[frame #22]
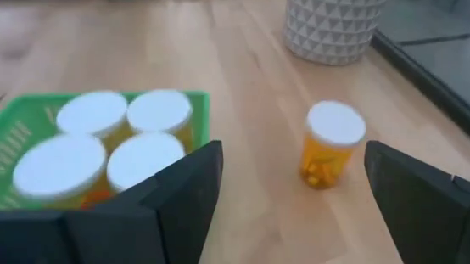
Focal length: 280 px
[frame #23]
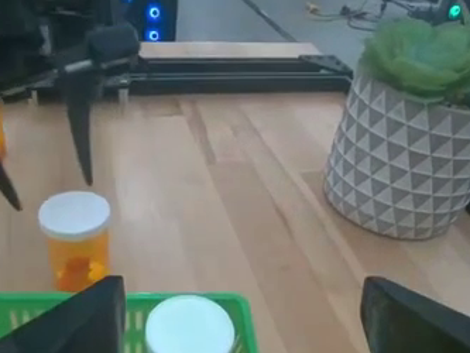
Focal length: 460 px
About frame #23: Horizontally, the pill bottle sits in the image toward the left.
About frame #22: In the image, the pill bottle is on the right.
